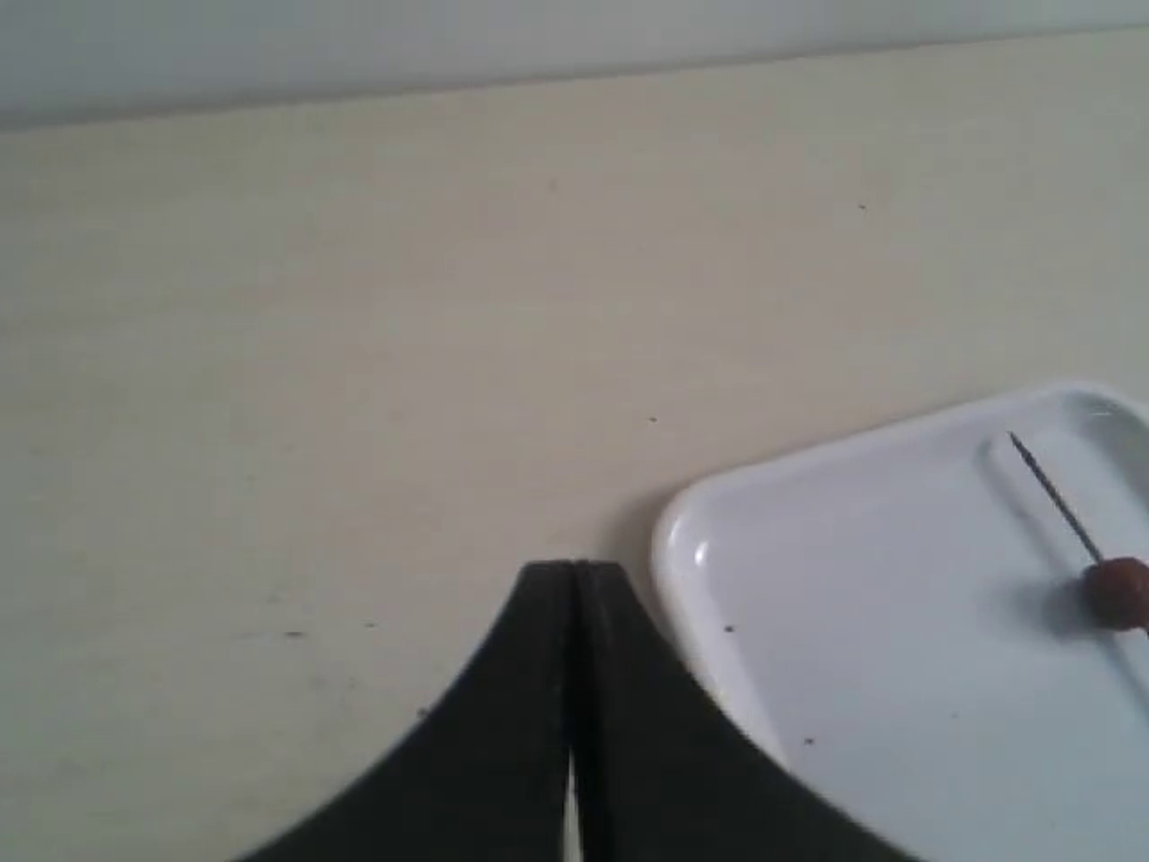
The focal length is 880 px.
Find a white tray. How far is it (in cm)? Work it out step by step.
Position in the image: (868, 591)
Edge pixels: (672, 623), (1088, 623)
Apparent size = 1088 - 672 = 416 px
Physical size: about 13.7 cm
Distance from the camera = focal length * physical size / apparent size = 880 * 13.7 / 416 = 29.0 cm
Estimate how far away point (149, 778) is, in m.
0.25
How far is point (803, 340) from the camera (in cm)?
34.5
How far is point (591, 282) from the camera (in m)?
0.35
